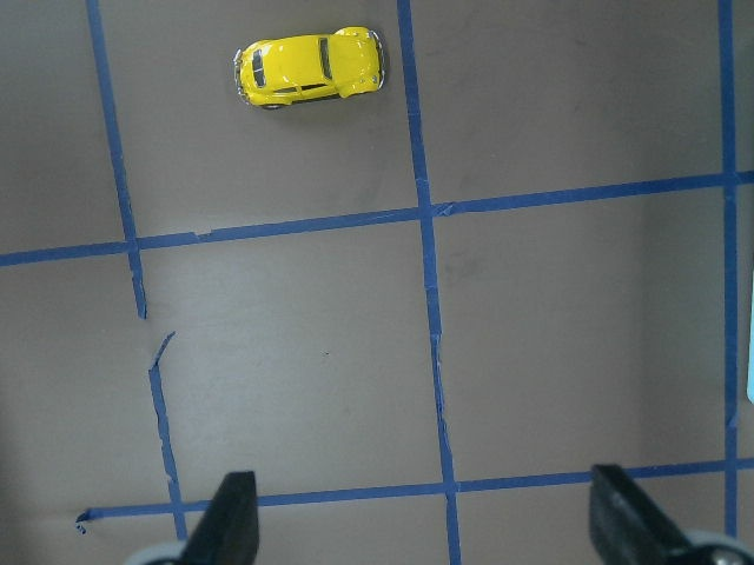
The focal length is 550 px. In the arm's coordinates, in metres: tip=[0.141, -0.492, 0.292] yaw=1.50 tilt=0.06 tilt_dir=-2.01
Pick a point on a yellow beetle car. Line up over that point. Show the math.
Yellow beetle car: at (286, 71)
Where the gripper would land: (414, 319)
Error right in the picture: about -0.088 m
Error up in the picture: about 0.190 m
Picture right, in the arm's axes = (cos(yaw), sin(yaw)) = (cos(1.50), sin(1.50)) = (0.071, 0.997)
Picture up, in the arm's axes = (-sin(yaw), cos(yaw)) = (-0.997, 0.071)
Move = error right * picture right + error up * picture up = -0.088 * (0.071, 0.997) + 0.190 * (-0.997, 0.071) = (-0.196, -0.074) m
Goal = tip + move = (0.141, -0.492) + (-0.196, -0.074) = (-0.055, -0.566) m
Length of the move = sqrt((-0.196)^2 + (-0.074)^2) = 0.210 m
Already lined up (within 0.02 m)? 0.210 >= 0.02, so no
